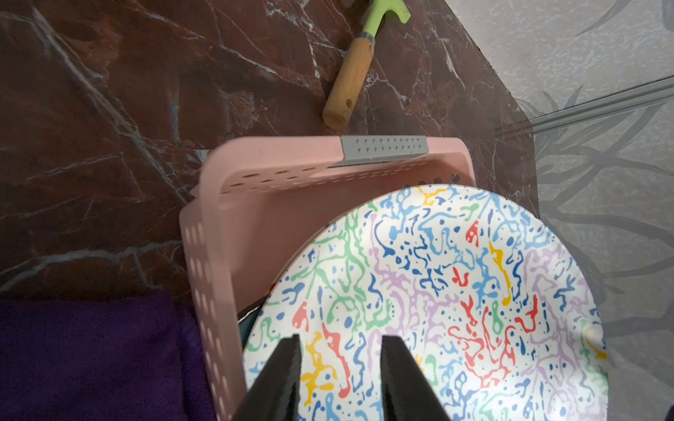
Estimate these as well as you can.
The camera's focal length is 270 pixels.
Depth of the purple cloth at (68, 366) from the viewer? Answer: 10.7 cm
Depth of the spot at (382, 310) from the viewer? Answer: 17.2 cm
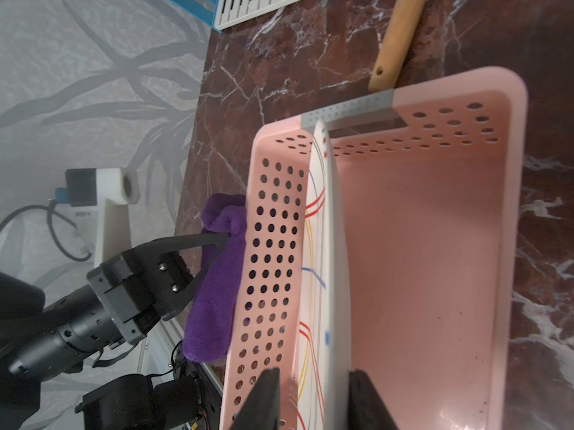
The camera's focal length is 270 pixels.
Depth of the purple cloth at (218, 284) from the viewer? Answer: 24.9 cm
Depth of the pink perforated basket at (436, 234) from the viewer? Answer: 20.4 cm
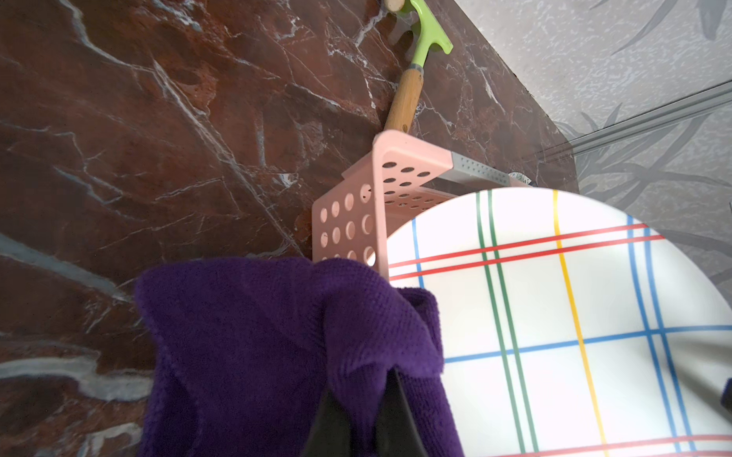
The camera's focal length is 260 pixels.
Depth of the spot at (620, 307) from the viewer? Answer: 16.4 cm
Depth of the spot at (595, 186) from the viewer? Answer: 70.0 cm
